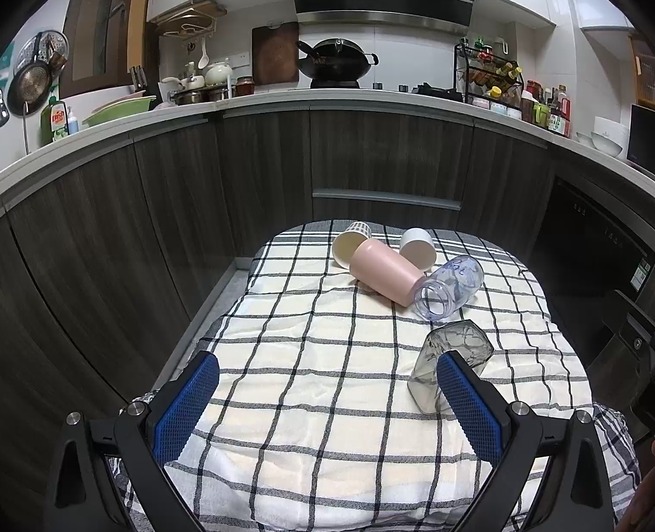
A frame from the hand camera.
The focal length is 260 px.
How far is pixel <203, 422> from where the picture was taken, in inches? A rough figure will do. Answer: approximately 9 in
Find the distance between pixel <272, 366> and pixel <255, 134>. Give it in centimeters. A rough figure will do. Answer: approximately 88 cm
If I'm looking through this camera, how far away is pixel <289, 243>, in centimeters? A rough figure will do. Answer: approximately 55 cm
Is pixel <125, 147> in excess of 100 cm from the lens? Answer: no
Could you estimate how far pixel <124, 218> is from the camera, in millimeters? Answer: approximately 520 mm
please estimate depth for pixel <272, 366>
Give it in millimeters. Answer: approximately 303 mm
